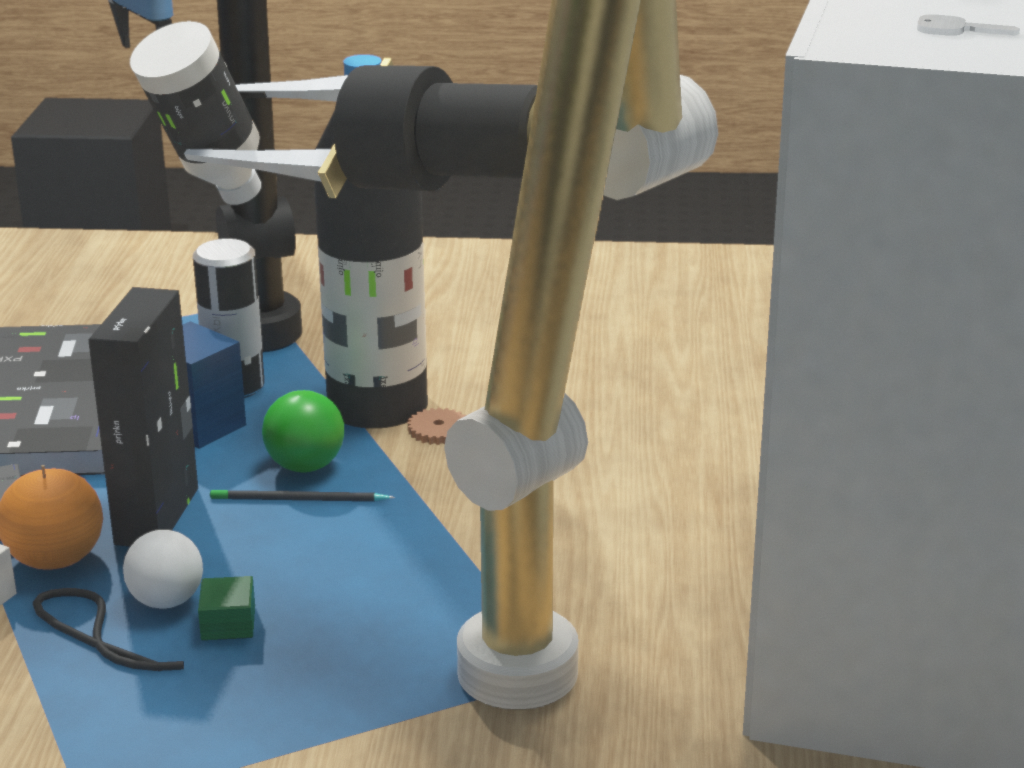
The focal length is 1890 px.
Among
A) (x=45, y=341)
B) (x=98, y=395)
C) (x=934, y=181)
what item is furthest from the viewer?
(x=45, y=341)

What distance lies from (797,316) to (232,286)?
0.654 m

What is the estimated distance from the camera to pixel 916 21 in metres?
1.084

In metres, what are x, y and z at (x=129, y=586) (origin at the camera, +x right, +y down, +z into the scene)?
(-0.274, 0.145, 1.357)

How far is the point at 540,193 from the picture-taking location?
1.086m

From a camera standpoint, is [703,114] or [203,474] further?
[203,474]

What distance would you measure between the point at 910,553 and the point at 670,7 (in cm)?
35.8

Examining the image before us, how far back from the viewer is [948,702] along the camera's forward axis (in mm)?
1187

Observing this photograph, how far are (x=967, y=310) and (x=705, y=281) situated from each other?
0.815 meters

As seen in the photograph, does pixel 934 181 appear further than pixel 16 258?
No

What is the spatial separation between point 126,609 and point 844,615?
1.728ft

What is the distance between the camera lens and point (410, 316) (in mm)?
1581

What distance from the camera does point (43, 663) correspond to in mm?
1319

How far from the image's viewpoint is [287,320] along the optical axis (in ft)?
5.695

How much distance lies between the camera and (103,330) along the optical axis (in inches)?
54.38

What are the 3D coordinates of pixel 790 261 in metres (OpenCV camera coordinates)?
(0.159, -0.070, 1.079)

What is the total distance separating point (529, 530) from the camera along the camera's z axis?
4.003ft
